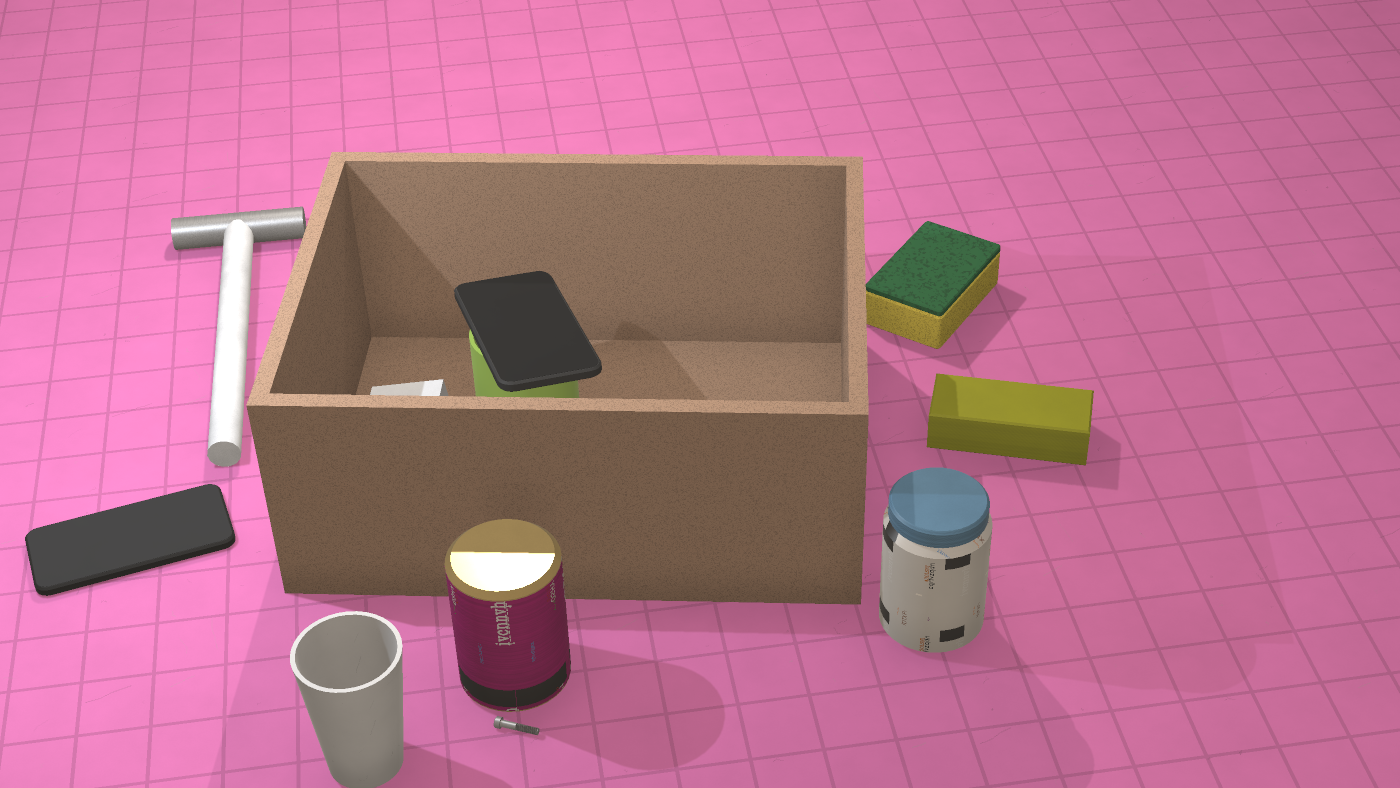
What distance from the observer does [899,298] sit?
1.641 metres

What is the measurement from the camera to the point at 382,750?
129.7 cm

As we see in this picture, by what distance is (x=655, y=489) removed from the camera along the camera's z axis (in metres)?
1.376

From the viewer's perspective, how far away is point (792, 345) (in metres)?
1.654

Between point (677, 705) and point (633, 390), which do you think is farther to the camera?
point (633, 390)

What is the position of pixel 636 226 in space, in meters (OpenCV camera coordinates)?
(-0.048, -0.128, 1.593)

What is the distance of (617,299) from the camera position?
163.8cm

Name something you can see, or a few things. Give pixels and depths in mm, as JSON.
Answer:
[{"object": "sponge", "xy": [932, 284], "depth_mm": 1652}, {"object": "phone", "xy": [526, 331], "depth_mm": 1504}]

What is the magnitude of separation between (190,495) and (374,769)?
1.044ft

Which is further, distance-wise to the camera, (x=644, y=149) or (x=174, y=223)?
(x=644, y=149)

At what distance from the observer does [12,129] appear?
6.342 ft

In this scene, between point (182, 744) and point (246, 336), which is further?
point (246, 336)

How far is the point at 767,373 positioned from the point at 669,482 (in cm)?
27.6

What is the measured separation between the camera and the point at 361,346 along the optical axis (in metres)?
1.636

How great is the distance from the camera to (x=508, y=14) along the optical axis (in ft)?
6.829

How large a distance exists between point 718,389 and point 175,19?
0.807 meters

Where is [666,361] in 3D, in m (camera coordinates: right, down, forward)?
(-0.026, -0.026, 1.642)

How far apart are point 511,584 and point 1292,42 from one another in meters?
1.087
